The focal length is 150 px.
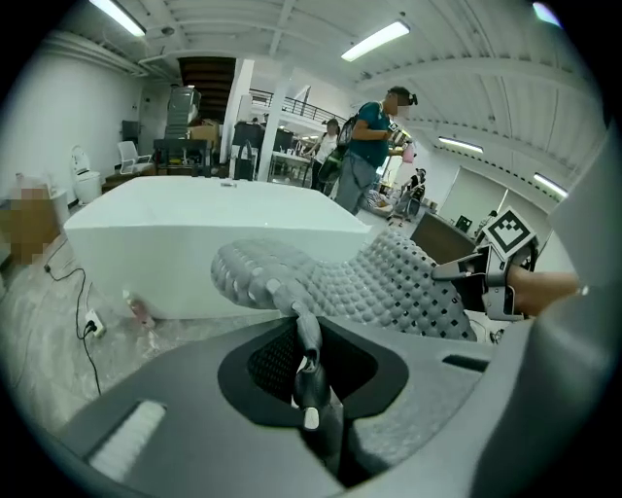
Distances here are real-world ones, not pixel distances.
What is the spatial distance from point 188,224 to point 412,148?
1.459 meters

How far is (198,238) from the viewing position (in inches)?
18.67

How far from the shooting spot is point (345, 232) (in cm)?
69.5

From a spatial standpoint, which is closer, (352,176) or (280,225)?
(280,225)

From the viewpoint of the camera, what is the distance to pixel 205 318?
27.74 inches

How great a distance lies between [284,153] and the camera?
113.57 inches

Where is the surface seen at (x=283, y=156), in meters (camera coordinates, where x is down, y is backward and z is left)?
(-1.874, -2.761, 0.552)

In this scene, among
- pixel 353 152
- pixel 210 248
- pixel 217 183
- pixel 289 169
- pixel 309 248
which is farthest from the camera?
pixel 289 169

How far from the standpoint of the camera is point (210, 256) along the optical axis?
0.528 m

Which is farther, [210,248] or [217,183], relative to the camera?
[217,183]

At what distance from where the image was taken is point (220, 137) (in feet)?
8.248

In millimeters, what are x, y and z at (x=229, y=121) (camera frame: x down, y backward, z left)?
(-2684, -2350, 1715)

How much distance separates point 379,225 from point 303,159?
2.222 meters

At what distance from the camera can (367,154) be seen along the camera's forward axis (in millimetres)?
1138

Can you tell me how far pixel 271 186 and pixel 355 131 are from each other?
0.867 meters

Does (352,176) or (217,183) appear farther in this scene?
(352,176)

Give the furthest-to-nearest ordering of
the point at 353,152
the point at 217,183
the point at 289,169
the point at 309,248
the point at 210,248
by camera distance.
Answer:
1. the point at 289,169
2. the point at 353,152
3. the point at 217,183
4. the point at 309,248
5. the point at 210,248

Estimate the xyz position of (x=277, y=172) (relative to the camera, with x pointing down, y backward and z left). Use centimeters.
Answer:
(-177.3, -329.4, 78.1)

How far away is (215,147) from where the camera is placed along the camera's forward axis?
2414mm

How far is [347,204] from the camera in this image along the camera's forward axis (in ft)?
4.685

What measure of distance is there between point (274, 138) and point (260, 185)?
7.909ft

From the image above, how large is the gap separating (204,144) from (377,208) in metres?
4.337

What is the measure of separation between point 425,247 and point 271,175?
312.3cm
